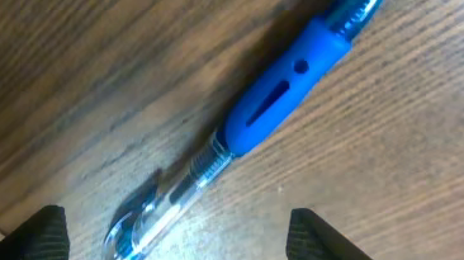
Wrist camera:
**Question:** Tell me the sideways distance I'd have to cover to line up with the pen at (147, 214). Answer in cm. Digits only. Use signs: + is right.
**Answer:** -1.0

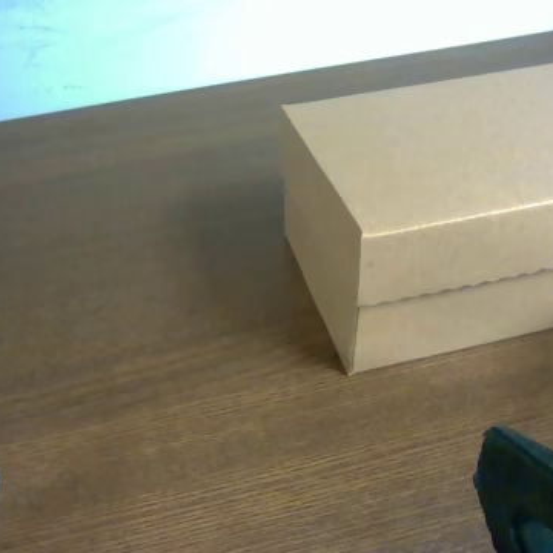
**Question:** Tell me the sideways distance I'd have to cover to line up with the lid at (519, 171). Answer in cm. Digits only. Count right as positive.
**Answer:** 13.2

